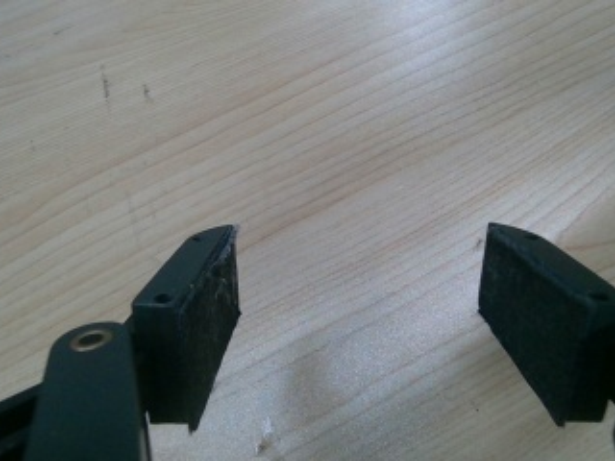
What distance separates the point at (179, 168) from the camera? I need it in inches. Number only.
7.5

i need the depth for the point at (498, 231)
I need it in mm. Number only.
95

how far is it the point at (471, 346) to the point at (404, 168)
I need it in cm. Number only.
7.4

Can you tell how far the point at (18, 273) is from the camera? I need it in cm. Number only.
17.9

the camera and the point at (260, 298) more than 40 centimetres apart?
No.

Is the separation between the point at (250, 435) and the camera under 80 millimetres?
No.

